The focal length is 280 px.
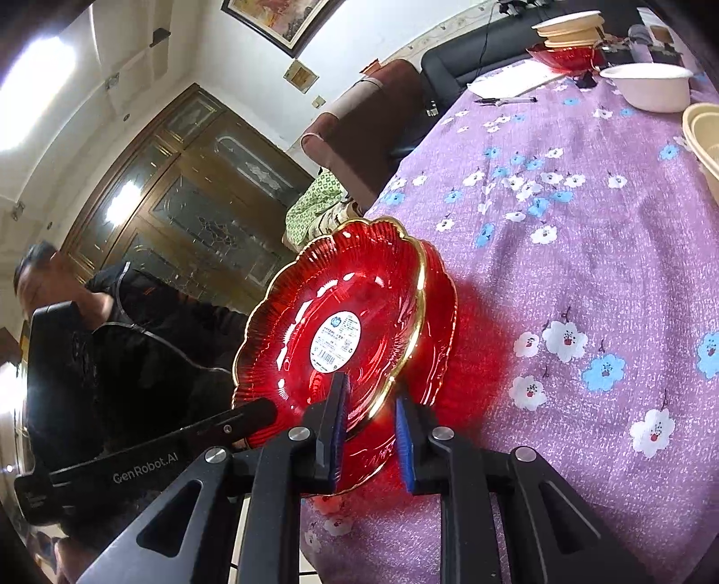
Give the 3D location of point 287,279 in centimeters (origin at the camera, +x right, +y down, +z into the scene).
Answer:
(-6.3, -2.4, 21.6)

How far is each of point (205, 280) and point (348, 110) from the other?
90.33 inches

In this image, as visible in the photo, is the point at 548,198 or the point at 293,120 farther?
the point at 293,120

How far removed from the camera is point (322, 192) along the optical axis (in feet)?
6.465

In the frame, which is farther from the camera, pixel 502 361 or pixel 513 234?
pixel 513 234

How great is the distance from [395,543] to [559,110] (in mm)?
443

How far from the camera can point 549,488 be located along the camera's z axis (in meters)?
0.050

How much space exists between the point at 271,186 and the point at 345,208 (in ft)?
5.882

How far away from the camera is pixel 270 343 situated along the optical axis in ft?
0.678

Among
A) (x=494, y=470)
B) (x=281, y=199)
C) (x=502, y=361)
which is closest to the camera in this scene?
(x=494, y=470)

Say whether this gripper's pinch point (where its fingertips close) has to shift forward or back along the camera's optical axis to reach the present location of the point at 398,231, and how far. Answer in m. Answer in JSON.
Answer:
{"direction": "forward", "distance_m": 0.026}

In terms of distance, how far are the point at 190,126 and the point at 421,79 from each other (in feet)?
8.566

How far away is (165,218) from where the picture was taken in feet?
7.283

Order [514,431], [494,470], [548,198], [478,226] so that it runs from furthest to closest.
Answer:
1. [478,226]
2. [548,198]
3. [514,431]
4. [494,470]

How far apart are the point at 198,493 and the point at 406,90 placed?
181.8 cm

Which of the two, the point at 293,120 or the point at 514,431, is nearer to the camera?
the point at 514,431

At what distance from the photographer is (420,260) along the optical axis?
0.435 feet

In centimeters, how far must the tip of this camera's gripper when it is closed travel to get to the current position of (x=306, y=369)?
6.6

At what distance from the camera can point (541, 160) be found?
0.197 meters

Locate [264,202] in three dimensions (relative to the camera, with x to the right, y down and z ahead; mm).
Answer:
(-1175, -1233, 2878)

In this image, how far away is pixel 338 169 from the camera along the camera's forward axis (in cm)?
125.4

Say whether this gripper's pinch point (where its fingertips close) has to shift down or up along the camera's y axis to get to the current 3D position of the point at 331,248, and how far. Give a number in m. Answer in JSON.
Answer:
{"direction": "up", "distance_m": 0.082}

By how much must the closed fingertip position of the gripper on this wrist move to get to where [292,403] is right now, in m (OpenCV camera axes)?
(-0.050, 0.026, 0.045)

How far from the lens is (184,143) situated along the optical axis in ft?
7.098

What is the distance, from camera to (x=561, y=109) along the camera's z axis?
0.683 feet

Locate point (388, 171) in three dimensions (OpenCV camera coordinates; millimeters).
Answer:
(112, -718, 1316)

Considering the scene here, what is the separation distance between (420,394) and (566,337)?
87 millimetres
